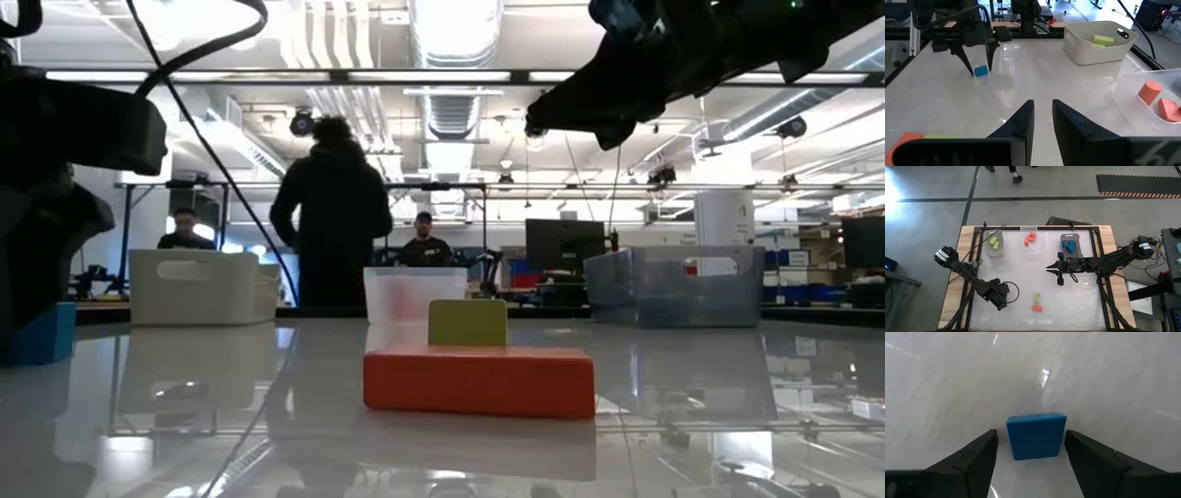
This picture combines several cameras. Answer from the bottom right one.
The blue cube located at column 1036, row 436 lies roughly 1.0 in from the fingertips.
